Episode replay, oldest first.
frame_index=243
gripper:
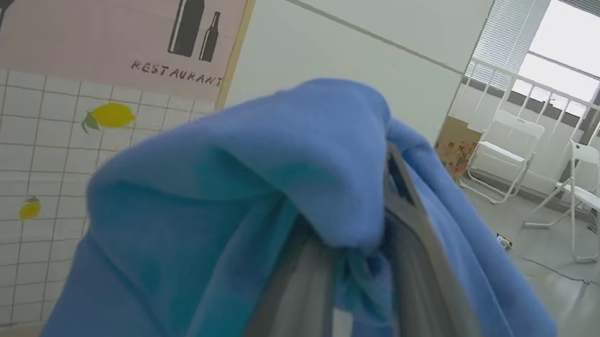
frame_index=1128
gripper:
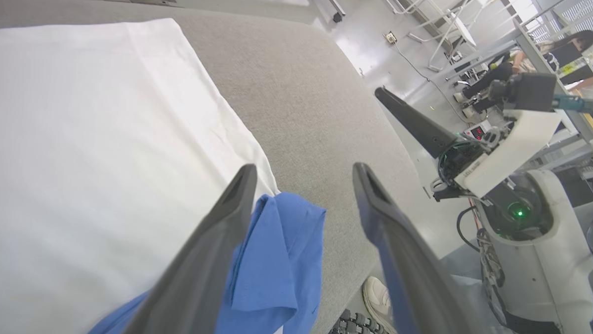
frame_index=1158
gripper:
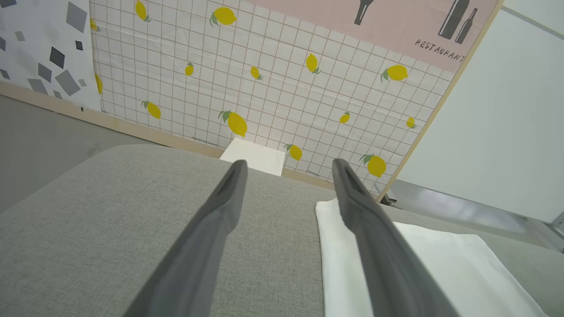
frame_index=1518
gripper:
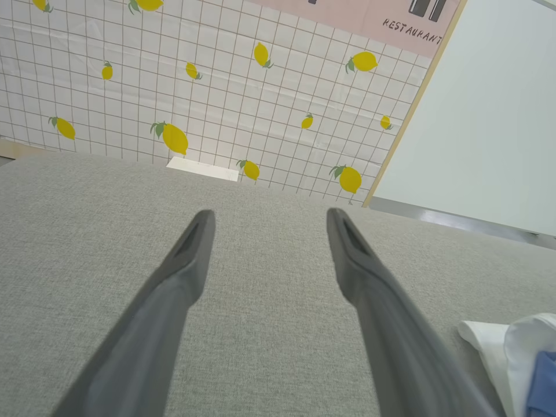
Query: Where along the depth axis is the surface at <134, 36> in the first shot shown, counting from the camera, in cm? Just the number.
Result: 64.1
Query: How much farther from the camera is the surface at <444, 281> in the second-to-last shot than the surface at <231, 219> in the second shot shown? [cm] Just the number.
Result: 17.4
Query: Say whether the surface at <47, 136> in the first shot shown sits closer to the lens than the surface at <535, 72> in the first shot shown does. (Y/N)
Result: Y
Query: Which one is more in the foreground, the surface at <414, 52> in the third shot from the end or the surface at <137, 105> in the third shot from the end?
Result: surface at <137, 105> in the third shot from the end
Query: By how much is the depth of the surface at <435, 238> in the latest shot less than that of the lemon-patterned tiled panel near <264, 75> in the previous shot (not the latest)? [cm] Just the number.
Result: 31.5
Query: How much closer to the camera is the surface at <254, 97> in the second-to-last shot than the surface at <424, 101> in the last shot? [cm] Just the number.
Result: 20.8
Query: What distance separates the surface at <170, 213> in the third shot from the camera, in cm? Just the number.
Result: 24.7
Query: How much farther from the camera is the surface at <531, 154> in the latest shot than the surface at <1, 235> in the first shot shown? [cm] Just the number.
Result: 43.2
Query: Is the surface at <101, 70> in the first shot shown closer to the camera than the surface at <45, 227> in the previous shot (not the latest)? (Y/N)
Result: N
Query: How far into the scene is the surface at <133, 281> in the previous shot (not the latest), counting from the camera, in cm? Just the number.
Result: 17.8
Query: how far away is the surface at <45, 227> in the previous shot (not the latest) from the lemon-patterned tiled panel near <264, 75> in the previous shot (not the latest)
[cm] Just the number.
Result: 65.7
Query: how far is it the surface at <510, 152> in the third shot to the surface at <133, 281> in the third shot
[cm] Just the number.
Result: 139.5
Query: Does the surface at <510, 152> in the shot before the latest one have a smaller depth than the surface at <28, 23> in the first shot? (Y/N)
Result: N
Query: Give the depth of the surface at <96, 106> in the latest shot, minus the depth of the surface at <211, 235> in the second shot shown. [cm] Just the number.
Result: 70.2
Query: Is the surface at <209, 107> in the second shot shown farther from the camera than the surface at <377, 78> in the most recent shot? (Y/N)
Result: N
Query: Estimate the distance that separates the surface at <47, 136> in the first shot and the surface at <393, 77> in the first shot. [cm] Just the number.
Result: 102.8
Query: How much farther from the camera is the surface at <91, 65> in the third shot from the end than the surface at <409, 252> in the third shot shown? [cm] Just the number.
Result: 16.8
